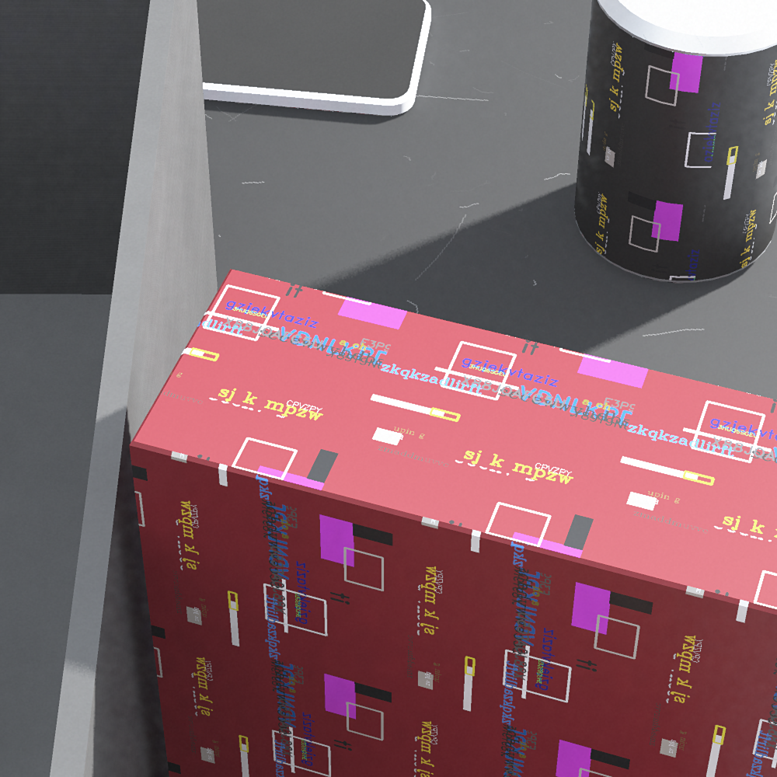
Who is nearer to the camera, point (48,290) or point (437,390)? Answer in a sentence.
It's point (437,390).

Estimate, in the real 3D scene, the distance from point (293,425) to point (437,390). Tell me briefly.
Looks like 3.3 cm.

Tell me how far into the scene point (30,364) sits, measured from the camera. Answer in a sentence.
I'd estimate 75.7 cm.

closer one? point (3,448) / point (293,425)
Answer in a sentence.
That's point (293,425).

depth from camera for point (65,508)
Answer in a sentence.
The depth is 71.2 cm.

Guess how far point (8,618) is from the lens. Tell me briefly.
Estimated at 68.1 cm.

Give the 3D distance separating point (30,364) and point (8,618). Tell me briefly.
Looks like 11.1 cm.

